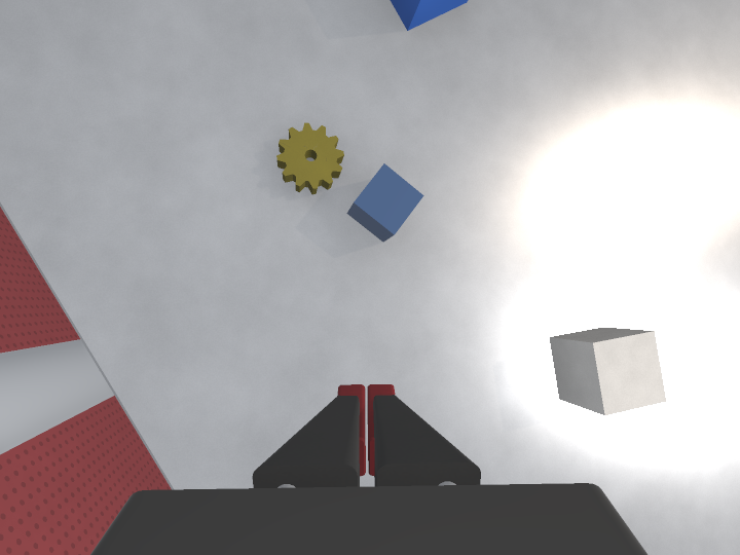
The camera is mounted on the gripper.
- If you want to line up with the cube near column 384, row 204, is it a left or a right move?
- Relative to the gripper, the cube near column 384, row 204 is on the right.
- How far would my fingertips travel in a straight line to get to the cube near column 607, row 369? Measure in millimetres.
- Right now, the cube near column 607, row 369 is 181 millimetres from the gripper tips.
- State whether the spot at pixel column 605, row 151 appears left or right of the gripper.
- Relative to the end effector, the spot at pixel column 605, row 151 falls on the right.
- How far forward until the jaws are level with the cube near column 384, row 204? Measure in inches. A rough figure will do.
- The axial distance from the jaws to the cube near column 384, row 204 is 5 inches.
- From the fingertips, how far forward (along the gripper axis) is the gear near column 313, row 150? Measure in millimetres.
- Ignoring sideways offset, the gear near column 313, row 150 is ahead of the fingertips along the approach axis by 142 millimetres.
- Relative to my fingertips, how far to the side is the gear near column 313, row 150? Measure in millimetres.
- In the left-right direction, the gear near column 313, row 150 is displaced from the claw by 31 millimetres to the left.
